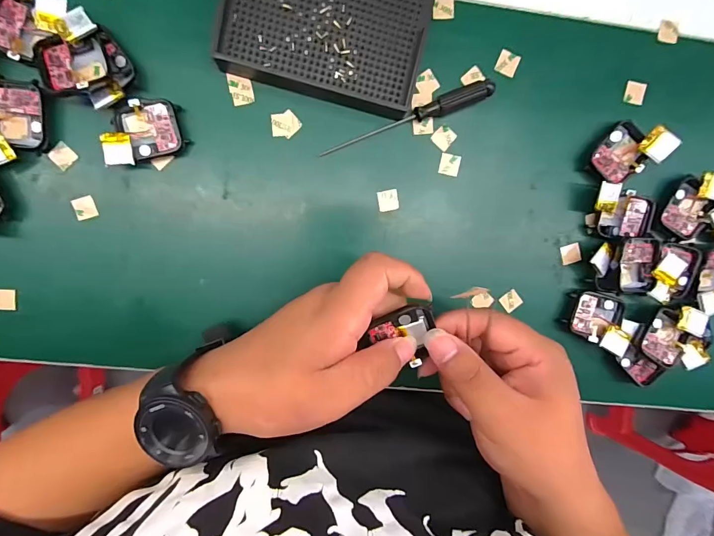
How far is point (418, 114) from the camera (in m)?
0.267
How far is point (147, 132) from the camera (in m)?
0.254
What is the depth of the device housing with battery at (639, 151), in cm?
28.1
